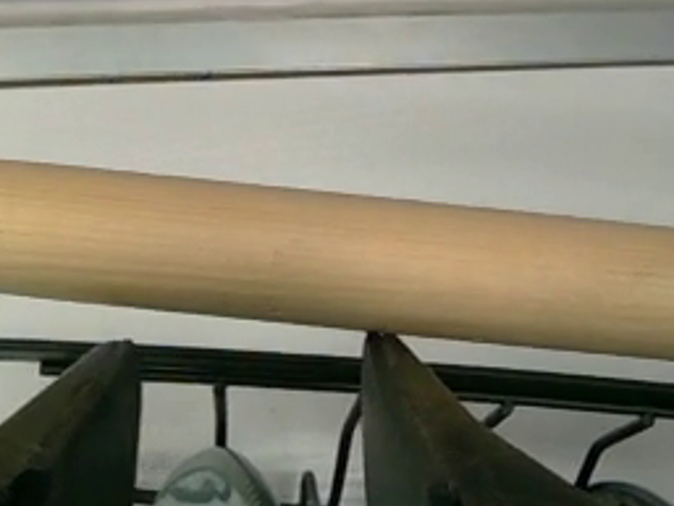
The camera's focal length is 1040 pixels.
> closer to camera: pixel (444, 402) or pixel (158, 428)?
pixel (444, 402)
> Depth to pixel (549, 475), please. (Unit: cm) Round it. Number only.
10
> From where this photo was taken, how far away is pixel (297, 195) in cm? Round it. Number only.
14
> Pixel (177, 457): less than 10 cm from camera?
no
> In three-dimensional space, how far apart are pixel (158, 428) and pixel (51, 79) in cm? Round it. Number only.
13
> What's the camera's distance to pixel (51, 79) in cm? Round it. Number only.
35
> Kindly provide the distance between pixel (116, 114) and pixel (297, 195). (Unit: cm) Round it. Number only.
22
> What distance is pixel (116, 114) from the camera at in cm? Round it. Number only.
35
